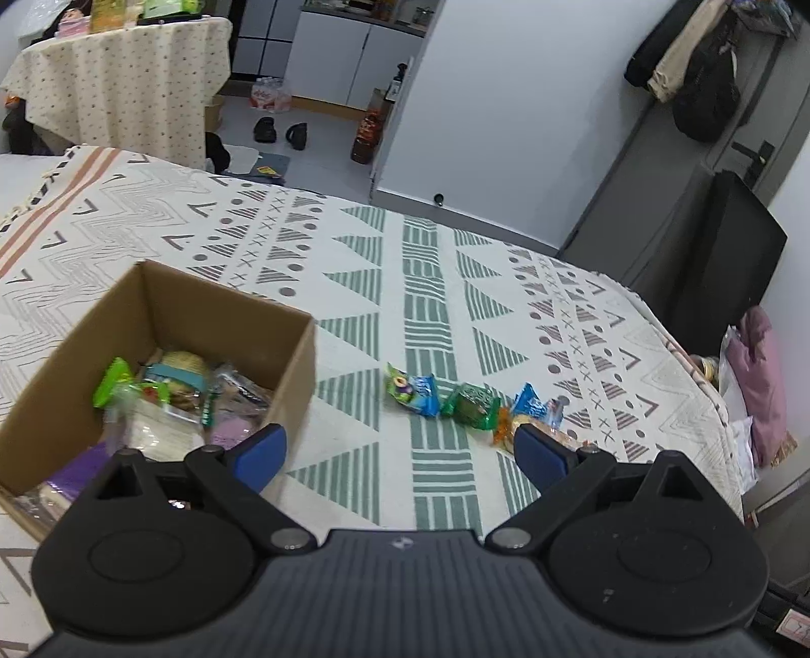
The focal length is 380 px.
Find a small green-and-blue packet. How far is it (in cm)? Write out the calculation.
Position in the image: (413, 394)
Edge pixels: (409, 409), (417, 376)
Size in the image = √((417 − 409)² + (409 − 376)²) = 34 px
True size ≈ 3.0 cm
Depth = focal length × true size / size in the image = 380 × 3.0 / 34 = 33.5 cm
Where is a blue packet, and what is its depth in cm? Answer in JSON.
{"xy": [532, 403], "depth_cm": 34.8}
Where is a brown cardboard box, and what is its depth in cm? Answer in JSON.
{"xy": [291, 375], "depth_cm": 19.9}
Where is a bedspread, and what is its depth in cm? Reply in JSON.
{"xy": [436, 284], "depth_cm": 47.2}
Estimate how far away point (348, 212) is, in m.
0.53
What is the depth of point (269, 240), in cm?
44.1
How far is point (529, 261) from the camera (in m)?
0.59
